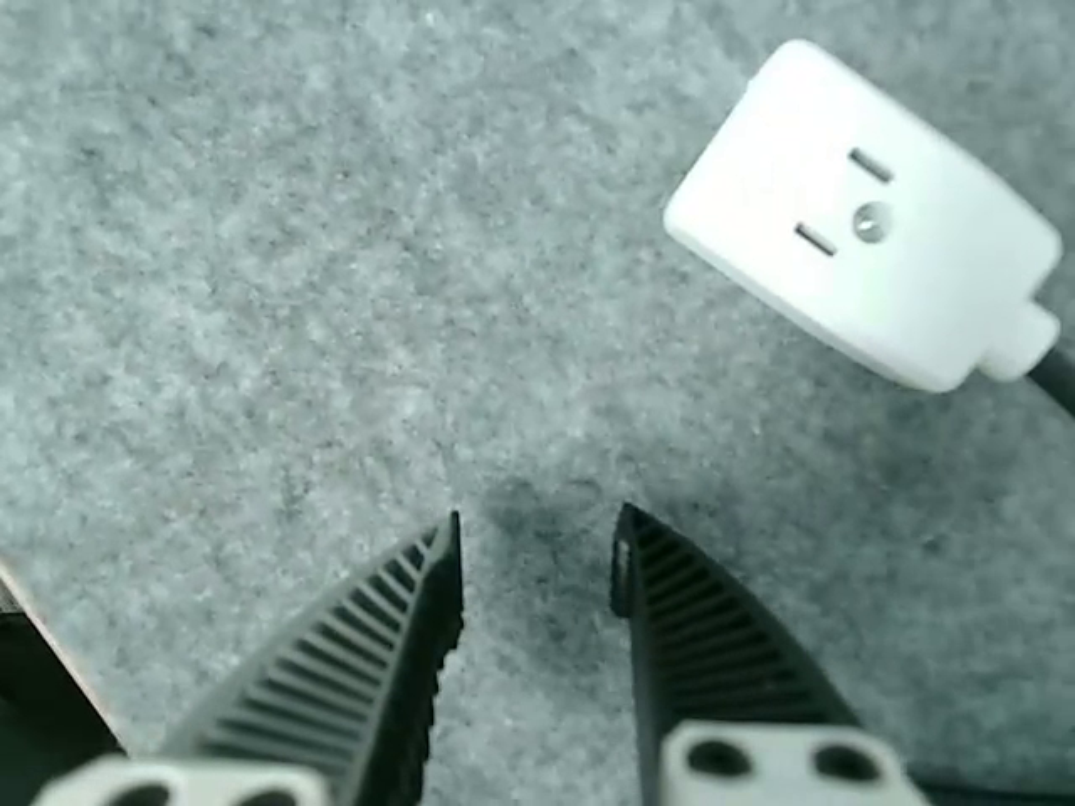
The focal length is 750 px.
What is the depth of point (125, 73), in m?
0.12
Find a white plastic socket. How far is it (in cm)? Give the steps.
Position in the image: (827, 200)
Edges: (723, 126), (1043, 352)
Size in pixels = √((1043 - 723)² + (352 - 126)²) = 392 px
Physical size ≈ 5.4 cm
Distance from the camera = focal length × physical size / size in pixels = 750 × 5.4 / 392 = 10.3 cm
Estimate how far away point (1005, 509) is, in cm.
12.5
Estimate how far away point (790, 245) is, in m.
0.10
